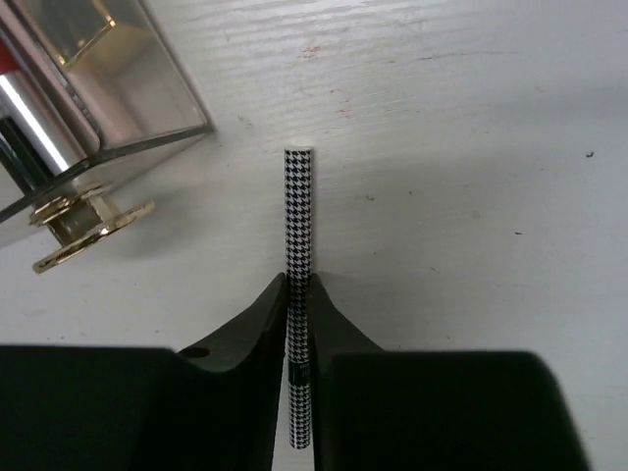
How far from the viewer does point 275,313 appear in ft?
0.357

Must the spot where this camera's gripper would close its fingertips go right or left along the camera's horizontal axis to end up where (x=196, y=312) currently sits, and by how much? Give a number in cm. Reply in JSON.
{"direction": "left", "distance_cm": 4.3}

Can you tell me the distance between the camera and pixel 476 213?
0.132 m

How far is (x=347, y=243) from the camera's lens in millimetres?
141

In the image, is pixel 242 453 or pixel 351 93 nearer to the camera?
pixel 242 453

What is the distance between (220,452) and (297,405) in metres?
0.112

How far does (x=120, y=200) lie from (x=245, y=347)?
0.332ft

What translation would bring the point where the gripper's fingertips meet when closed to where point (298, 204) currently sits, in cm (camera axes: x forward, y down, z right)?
(-1.2, -3.0, 0.1)

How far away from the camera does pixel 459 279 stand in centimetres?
14.0

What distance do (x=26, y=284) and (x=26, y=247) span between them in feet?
0.060

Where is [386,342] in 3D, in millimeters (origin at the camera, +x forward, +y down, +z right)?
(154, 41, 29)

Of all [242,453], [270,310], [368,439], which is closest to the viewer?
[368,439]

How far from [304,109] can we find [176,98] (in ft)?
0.151

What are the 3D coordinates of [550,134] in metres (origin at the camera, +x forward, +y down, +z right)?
(0.120, -0.034, 0.075)

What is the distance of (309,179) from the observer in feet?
0.442

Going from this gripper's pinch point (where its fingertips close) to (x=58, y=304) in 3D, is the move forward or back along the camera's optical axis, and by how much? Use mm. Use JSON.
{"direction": "forward", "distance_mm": 23}

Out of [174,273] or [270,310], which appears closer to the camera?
[270,310]

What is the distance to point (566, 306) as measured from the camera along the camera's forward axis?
0.138m

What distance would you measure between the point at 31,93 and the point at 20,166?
0.025 metres

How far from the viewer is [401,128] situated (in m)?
0.126

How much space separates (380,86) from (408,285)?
7.1 cm

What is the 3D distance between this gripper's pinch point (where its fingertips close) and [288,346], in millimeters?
29

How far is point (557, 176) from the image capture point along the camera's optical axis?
0.124 m

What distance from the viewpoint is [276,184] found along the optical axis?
0.139 m

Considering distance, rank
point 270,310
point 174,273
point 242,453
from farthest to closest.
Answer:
point 174,273 > point 270,310 > point 242,453

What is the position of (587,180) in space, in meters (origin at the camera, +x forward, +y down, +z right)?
(0.123, -0.020, 0.088)

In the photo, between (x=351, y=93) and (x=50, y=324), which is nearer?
(x=351, y=93)
